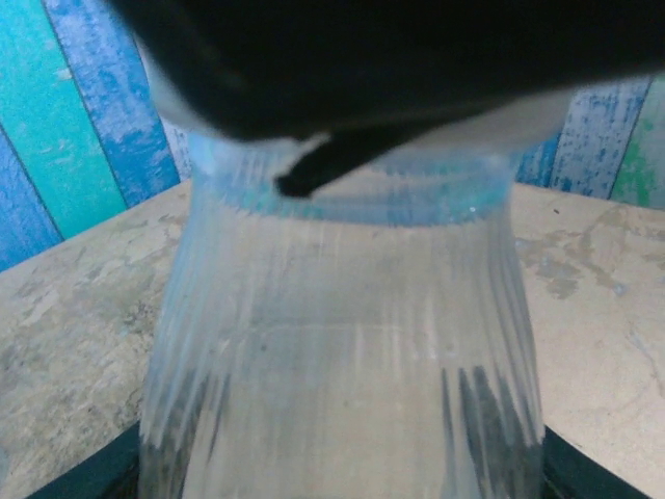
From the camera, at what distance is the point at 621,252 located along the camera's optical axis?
425mm

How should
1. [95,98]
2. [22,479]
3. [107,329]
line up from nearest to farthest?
[22,479], [107,329], [95,98]

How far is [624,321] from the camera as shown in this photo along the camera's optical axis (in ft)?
1.132

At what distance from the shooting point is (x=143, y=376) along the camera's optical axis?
32.8 centimetres

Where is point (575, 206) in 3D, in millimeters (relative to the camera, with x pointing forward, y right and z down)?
(505, 302, -55)

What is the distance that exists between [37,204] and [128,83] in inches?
7.68

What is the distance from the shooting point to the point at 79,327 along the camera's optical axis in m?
0.378

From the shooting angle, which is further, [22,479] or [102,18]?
[102,18]

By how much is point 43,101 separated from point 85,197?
123mm

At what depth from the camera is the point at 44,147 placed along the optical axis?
47.9 cm

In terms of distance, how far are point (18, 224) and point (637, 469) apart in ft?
2.068

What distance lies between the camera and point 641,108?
493mm

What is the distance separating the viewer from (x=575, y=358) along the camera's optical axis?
0.318 metres

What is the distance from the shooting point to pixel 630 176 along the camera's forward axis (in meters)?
0.539

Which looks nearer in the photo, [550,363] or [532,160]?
[550,363]

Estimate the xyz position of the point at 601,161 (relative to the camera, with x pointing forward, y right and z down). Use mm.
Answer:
(549, 365, -121)

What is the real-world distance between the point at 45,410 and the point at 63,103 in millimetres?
365

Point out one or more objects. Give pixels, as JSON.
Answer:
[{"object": "clear ribbed bottle", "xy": [343, 353]}]
